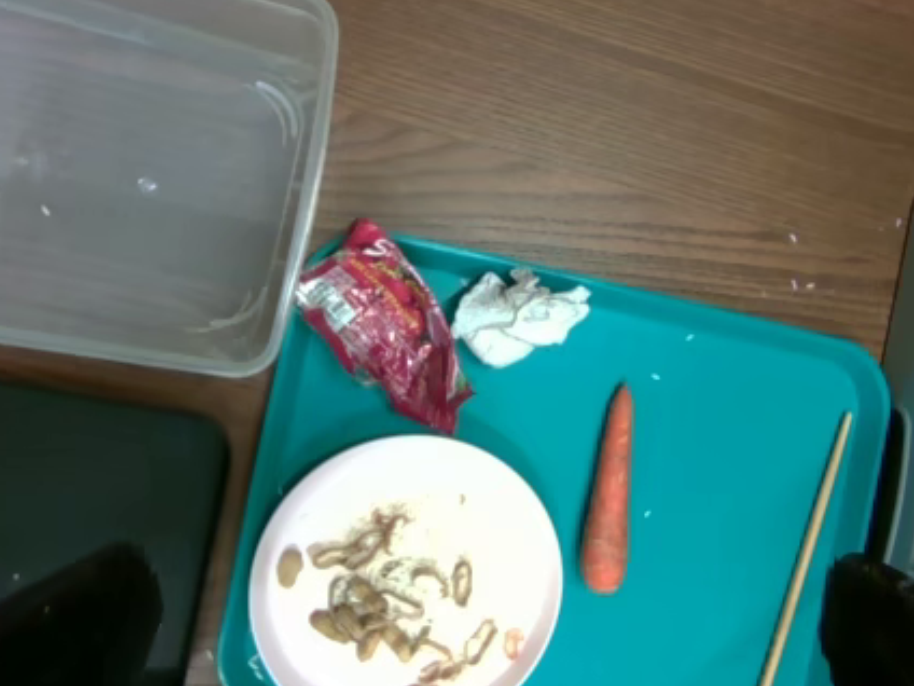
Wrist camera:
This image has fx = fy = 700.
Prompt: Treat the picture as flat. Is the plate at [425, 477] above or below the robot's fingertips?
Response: above

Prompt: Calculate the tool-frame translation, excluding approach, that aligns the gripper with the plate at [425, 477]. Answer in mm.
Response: 40 left, 196 down

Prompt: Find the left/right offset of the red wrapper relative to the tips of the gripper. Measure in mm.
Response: 72 left

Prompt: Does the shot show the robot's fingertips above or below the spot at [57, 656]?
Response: above

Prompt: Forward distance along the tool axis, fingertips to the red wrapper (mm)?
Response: 303

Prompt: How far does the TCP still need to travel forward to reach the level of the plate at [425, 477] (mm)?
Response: 274

